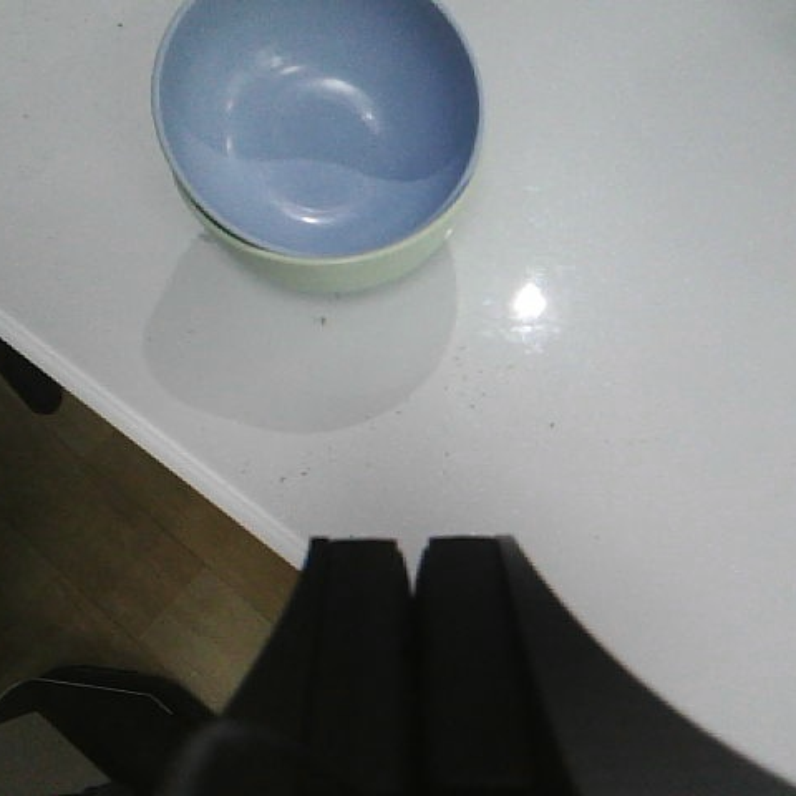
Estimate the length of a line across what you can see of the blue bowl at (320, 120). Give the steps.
Physical span ≈ 13.2 cm
Edge pixels: (156, 128), (478, 128)
Apparent span = 478 - 156 = 322 px
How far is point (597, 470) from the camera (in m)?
0.342
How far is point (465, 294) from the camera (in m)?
0.383
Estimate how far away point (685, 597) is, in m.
0.318
